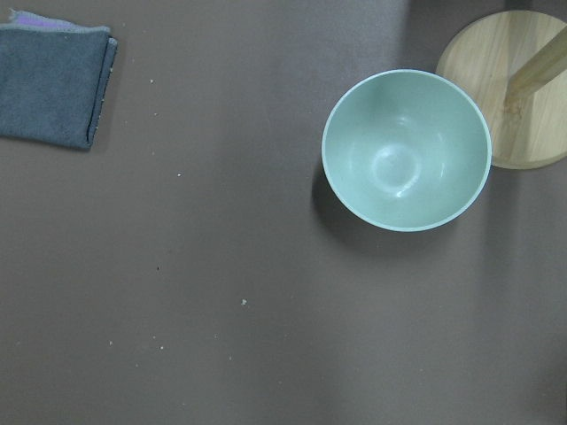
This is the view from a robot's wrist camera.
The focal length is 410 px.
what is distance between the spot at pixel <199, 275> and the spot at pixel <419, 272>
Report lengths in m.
~0.204 metres
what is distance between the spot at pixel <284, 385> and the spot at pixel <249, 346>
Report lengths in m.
~0.047 metres
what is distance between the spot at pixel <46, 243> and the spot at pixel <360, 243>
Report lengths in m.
~0.306 metres
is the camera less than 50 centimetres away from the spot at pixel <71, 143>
Yes
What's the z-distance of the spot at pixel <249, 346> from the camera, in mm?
~378 millimetres
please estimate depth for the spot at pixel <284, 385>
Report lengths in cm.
~37.1 centimetres
